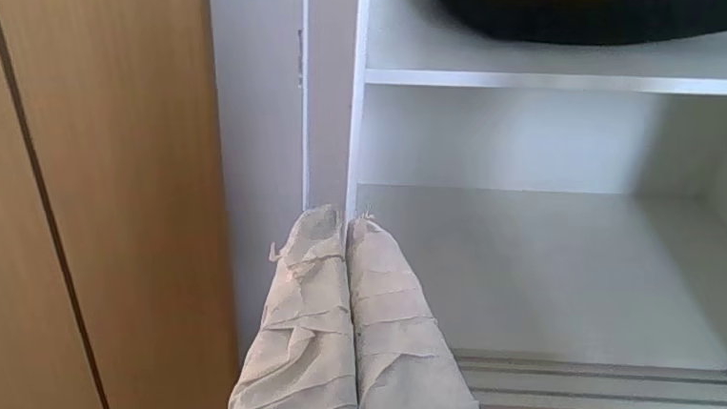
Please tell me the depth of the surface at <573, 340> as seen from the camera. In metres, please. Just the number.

1.069

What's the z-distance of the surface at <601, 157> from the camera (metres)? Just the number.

1.383

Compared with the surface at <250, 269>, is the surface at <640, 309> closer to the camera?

No.

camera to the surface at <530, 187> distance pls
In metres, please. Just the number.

1.421

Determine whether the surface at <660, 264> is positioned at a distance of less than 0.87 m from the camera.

No.

